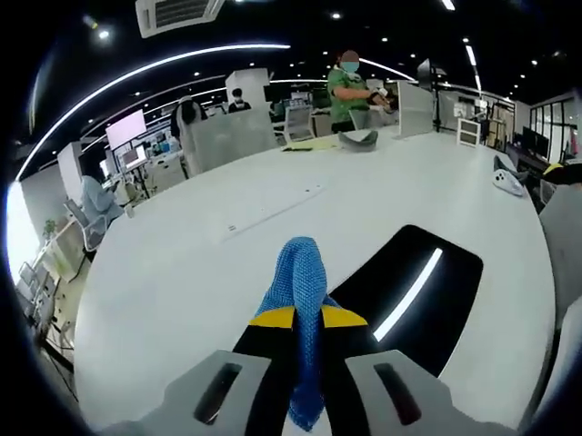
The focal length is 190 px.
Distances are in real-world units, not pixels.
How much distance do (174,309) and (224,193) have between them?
15.38 inches

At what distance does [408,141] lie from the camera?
0.898 metres

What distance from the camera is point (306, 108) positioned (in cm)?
240.2

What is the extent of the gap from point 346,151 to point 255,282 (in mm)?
674

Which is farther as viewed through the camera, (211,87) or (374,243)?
(211,87)

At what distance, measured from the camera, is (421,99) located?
0.981 metres

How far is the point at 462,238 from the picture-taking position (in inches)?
9.71

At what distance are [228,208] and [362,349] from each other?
0.437m

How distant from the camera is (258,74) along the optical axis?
4230 mm

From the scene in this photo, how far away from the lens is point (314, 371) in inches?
2.92

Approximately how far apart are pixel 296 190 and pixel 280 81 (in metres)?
5.989

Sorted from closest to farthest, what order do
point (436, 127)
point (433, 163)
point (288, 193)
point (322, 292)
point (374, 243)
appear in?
point (322, 292) < point (374, 243) < point (288, 193) < point (433, 163) < point (436, 127)

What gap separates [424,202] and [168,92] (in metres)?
6.510

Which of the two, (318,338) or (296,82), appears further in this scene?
(296,82)

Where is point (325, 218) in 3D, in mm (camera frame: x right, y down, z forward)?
(42, -7, 351)

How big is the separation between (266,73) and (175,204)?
5740 mm

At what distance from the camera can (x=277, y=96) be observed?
3.341 metres

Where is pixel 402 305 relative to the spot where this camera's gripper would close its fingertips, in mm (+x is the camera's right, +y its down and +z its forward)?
(114, 43, 54)

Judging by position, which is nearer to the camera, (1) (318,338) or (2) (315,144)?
(1) (318,338)

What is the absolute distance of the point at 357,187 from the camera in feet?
1.463

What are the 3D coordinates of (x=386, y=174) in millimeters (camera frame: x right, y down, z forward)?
(240, -134, 496)

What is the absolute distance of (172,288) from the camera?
242 mm

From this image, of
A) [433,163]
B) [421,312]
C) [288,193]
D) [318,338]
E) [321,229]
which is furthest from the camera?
[433,163]

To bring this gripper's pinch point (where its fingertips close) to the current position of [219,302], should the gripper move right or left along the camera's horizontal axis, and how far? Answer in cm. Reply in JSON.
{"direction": "left", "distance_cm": 10.5}

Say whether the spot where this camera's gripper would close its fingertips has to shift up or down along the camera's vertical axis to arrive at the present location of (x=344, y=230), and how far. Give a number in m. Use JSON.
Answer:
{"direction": "up", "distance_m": 0.037}

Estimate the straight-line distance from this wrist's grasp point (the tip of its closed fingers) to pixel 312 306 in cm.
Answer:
2.4

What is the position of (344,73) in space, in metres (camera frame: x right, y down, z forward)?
(0.345, -1.229, 1.204)
